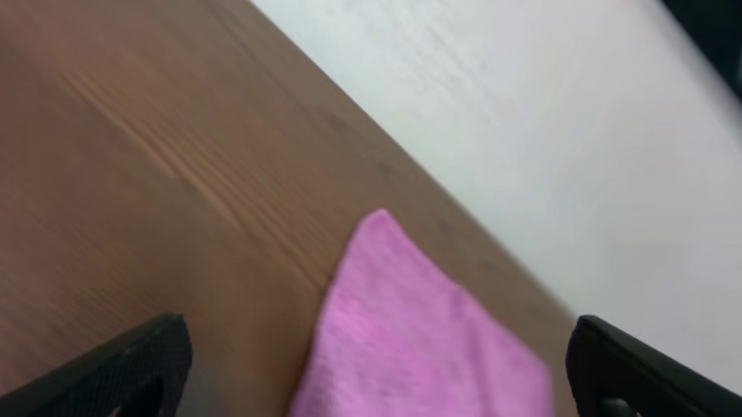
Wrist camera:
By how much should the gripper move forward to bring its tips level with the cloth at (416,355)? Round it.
Around 7 in
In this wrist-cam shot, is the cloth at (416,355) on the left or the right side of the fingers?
Right
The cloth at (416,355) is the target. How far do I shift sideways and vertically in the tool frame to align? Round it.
1 in to the right; 8 in down
